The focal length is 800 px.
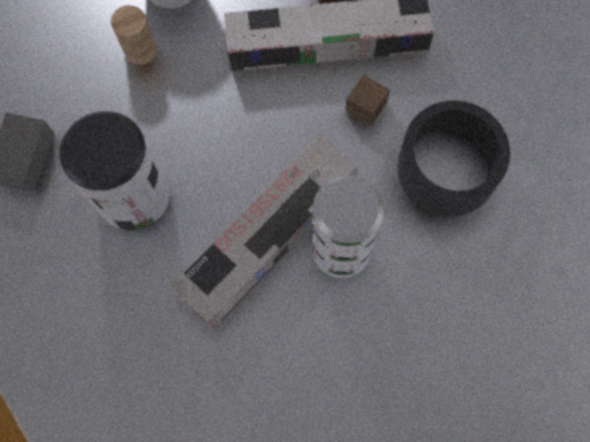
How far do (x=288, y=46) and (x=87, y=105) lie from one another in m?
0.199

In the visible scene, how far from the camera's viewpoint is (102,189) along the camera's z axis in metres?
0.618

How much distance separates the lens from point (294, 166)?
0.706m

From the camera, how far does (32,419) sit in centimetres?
68.8

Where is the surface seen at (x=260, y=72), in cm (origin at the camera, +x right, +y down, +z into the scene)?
(-3.3, -14.3, 77.4)

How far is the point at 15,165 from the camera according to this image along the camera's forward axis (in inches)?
28.32

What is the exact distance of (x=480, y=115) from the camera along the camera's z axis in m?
0.706

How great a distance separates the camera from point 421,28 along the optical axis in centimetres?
74.2

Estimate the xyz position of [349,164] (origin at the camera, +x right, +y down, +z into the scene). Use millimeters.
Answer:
(48, -50, 706)

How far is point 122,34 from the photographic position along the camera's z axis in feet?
2.378

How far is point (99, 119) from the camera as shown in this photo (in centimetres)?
63.0

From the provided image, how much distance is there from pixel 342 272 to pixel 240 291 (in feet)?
0.290

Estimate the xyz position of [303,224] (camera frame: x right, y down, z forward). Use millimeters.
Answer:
(8, 3, 694)

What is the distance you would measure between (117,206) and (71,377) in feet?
0.512

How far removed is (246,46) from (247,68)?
0.037m

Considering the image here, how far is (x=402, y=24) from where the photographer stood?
743 mm
